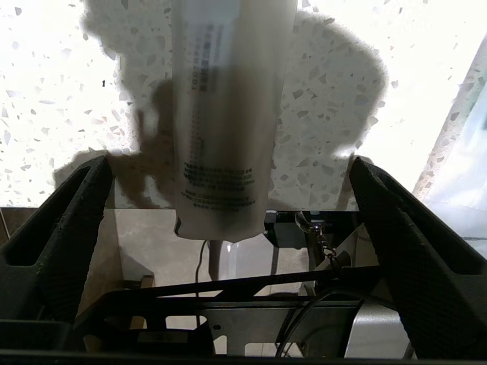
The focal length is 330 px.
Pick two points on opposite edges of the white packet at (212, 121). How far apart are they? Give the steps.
Real size ≈ 3.5 cm
Edges: (174, 121), (276, 121)
Size in pixels = 276 − 174 = 102 px
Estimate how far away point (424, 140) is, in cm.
12.4
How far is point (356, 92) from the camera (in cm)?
11.6
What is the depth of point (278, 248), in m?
0.924
